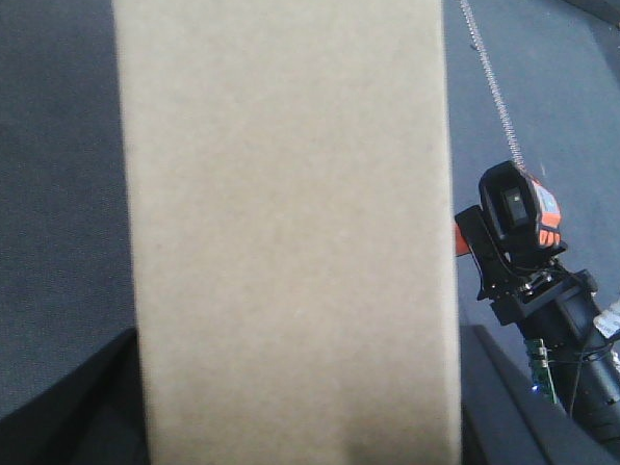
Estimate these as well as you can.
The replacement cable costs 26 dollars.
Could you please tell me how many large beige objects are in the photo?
Just one
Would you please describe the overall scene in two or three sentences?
A plain, smooth beige object fills the middle of the view, very close to the camera. Behind it is a dark grey surface, with a black device that has orange parts on the right. A thin, pale, chain-like line runs down from the top towards that device.
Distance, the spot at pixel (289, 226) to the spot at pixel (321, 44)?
About 27 millimetres, straight-line.
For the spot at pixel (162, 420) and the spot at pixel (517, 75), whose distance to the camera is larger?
The spot at pixel (517, 75), it's more distant.
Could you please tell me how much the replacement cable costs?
26 dollars
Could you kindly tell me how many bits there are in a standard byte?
Eight bits
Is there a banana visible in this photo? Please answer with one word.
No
